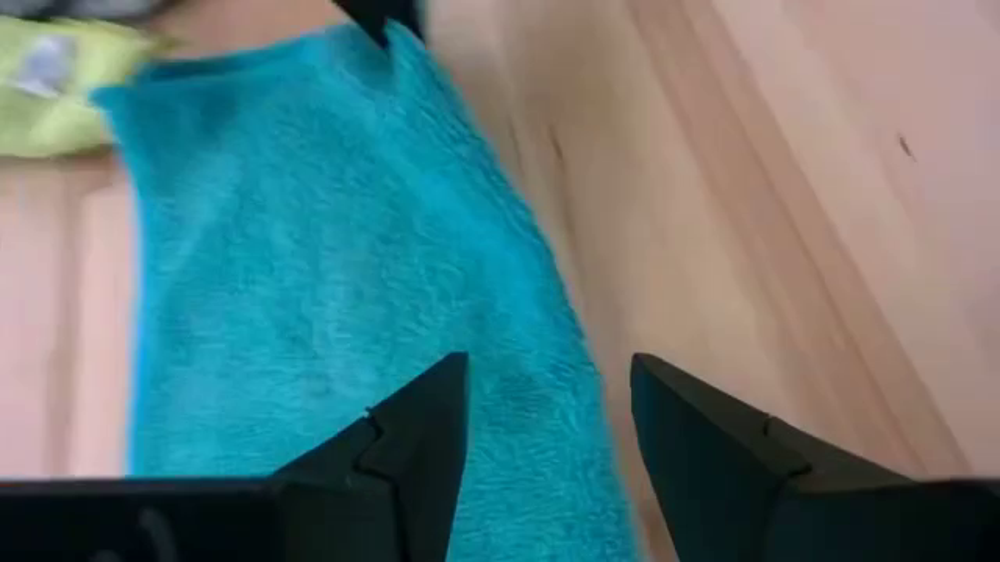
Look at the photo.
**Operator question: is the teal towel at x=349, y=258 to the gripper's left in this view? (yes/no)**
yes

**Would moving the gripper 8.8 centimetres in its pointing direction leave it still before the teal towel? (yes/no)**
no

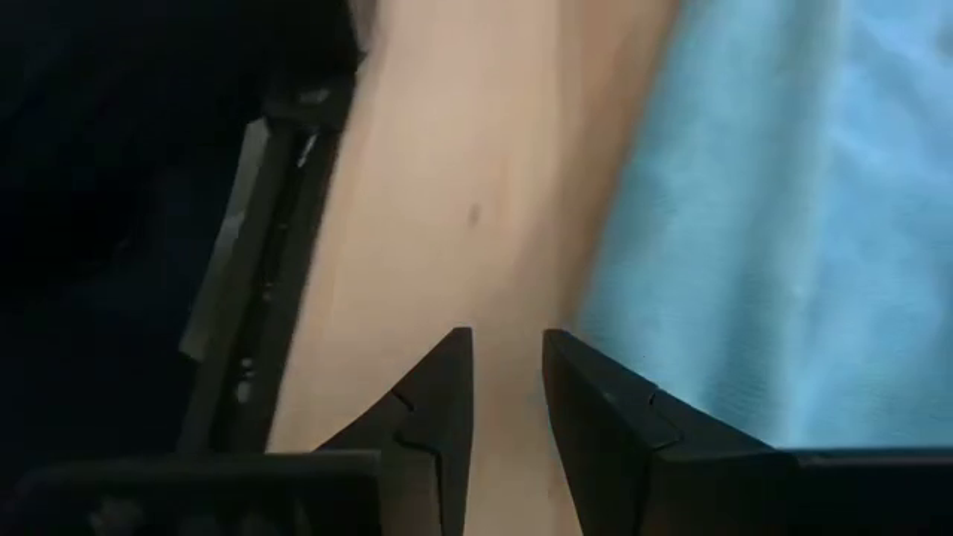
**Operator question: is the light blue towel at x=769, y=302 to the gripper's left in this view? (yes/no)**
no

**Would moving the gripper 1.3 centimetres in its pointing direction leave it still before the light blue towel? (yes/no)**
yes

